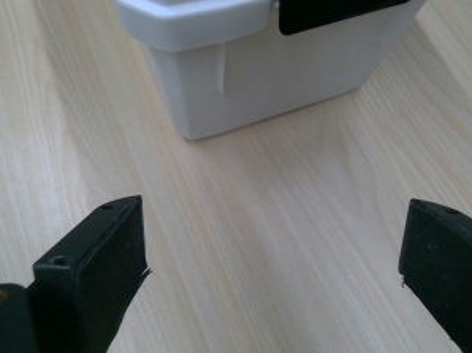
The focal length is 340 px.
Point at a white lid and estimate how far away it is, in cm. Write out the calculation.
Position in the image: (176, 26)
Edges: (124, 25), (265, 25)
Size in pixels = 265 - 124 = 141 px
Actual size ≈ 5.6 cm
Distance = focal length * actual size / size in pixels = 340 * 5.6 / 141 = 13.5 cm
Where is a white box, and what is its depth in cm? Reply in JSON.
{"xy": [243, 73], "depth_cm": 18.5}
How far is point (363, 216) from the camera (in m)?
0.246
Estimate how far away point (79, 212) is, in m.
0.230
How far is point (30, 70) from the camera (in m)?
0.257
